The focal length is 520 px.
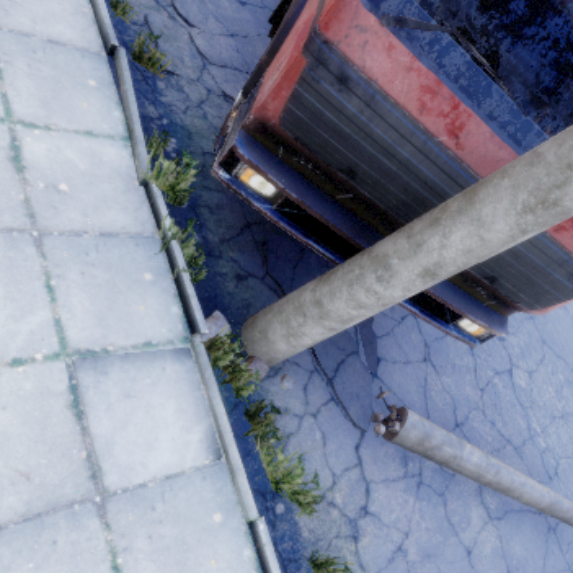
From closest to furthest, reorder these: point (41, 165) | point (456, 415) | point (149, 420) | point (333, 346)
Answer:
point (149, 420)
point (41, 165)
point (333, 346)
point (456, 415)

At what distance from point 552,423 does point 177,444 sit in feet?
18.2

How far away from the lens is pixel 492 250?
9.68 ft

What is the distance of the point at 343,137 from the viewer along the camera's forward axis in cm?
342

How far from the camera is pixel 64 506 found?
325 centimetres

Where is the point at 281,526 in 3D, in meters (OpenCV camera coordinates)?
(-0.03, 1.91, 4.00)

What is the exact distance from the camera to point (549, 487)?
6.25m

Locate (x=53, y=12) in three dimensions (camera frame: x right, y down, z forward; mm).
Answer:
(-2152, -2517, 5213)

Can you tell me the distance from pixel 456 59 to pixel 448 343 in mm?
3974

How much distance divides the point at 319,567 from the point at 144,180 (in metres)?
3.56

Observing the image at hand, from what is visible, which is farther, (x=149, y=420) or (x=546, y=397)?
(x=546, y=397)

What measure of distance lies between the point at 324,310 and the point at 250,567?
1969 mm

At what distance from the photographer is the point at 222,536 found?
12.2ft

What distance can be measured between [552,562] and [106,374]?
538cm

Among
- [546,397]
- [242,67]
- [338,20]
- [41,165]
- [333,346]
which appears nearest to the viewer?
[338,20]

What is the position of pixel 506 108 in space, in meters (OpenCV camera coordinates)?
(1.38, -1.10, 3.31)

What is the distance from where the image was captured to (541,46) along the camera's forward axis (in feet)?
16.5

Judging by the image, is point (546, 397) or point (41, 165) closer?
point (41, 165)

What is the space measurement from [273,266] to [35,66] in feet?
8.78

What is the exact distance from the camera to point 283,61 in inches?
141

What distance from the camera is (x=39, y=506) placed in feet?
10.3

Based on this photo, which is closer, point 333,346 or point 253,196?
point 253,196

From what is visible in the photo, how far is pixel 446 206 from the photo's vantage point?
3.10 meters
